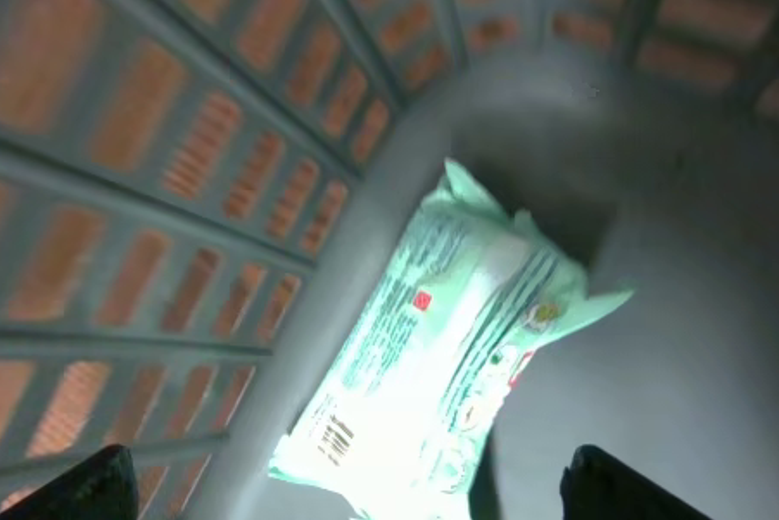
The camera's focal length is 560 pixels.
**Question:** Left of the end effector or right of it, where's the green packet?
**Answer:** right

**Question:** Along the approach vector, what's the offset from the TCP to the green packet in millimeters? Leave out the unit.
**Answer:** 83

